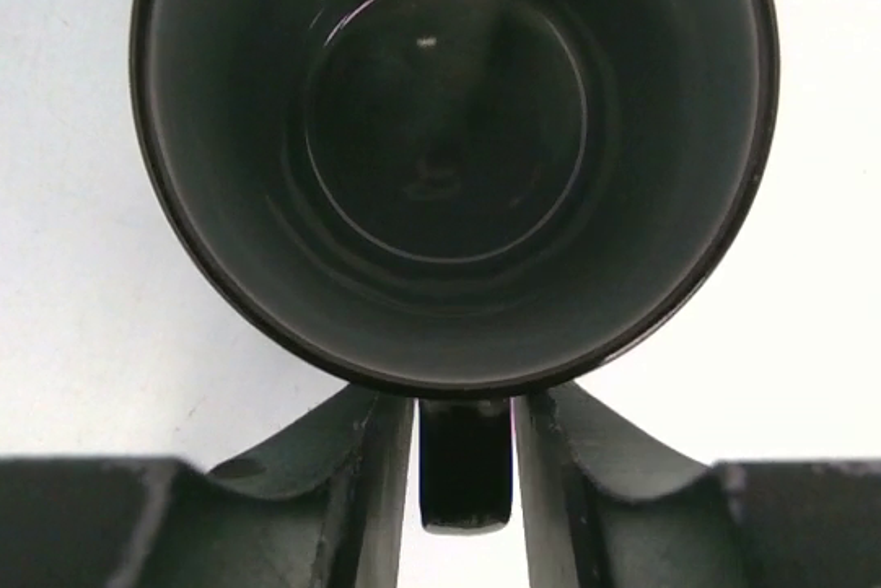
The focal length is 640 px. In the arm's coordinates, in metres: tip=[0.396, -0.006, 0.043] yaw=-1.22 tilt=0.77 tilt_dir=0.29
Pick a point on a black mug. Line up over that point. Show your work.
Black mug: at (448, 137)
Going straight down, the gripper lands at: (461, 347)
Gap right in the picture ≈ -0.002 m
Gap up in the picture ≈ 0.049 m
Picture right, in the arm's axes = (cos(yaw), sin(yaw)) = (cos(-1.22), sin(-1.22)) = (0.344, -0.939)
Picture up, in the arm's axes = (-sin(yaw), cos(yaw)) = (0.939, 0.344)
Move = gap right × picture right + gap up × picture up = -0.002 × (0.344, -0.939) + 0.049 × (0.939, 0.344) = (0.045, 0.019) m
Target = tip + move = (0.396, -0.006) + (0.045, 0.019) = (0.441, 0.013) m
Length of the move = √(0.045² + 0.019²) = 0.049 m
Lined up before the move (within 0.02 m)? 0.049 ≥ 0.02, so no
